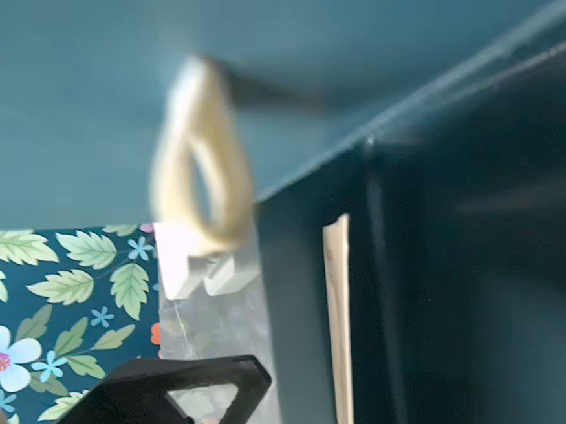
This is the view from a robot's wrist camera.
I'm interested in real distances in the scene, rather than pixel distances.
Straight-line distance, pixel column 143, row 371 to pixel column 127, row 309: 50.0 centimetres.
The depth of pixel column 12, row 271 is 60.8 centimetres.
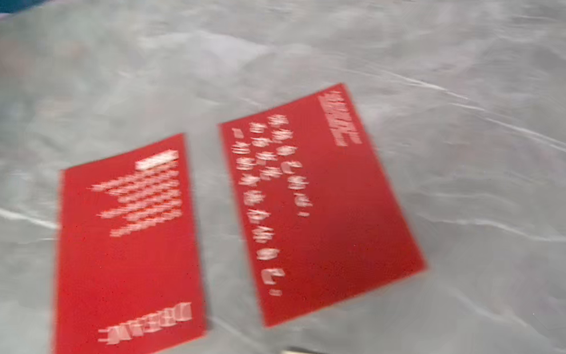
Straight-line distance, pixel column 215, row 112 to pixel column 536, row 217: 22.6 centimetres.
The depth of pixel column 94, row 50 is 36.8 centimetres.
